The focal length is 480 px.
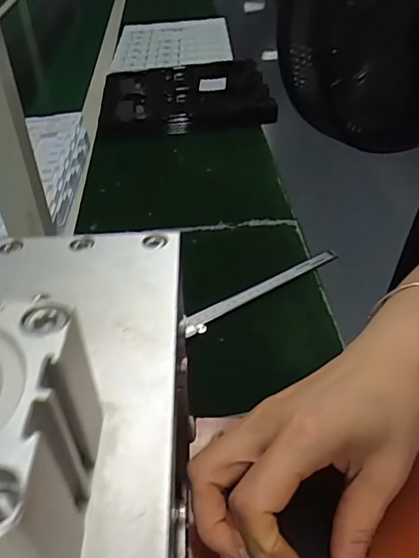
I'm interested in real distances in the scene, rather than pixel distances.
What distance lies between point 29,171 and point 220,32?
1071mm

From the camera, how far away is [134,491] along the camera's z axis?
110 millimetres

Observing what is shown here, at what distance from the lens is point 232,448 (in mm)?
213

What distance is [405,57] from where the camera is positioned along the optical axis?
581 millimetres

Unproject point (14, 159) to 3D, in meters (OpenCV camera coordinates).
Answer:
(-0.185, -0.111, 0.443)

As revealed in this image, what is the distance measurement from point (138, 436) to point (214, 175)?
68.5cm

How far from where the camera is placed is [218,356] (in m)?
0.472

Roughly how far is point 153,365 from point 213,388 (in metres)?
0.328

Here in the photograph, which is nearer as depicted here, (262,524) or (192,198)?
(262,524)

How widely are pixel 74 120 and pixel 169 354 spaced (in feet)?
2.547

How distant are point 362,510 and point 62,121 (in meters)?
0.786

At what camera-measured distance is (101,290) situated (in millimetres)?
168

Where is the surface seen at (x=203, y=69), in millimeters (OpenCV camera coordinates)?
(-22, -423, 1038)

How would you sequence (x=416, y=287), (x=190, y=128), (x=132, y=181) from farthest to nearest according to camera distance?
(x=190, y=128) → (x=132, y=181) → (x=416, y=287)

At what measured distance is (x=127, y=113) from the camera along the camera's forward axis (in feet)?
2.941

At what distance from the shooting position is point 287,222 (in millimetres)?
643

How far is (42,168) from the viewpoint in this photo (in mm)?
708

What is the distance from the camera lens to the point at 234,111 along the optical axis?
93.0 cm

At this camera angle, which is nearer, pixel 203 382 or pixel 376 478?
pixel 376 478

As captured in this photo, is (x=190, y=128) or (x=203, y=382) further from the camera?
(x=190, y=128)

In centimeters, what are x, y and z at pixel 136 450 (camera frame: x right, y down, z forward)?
(-1.9, 4.5, 11.8)

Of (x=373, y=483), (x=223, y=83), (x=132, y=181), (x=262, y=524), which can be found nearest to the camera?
(x=262, y=524)

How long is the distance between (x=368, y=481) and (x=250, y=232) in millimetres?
453
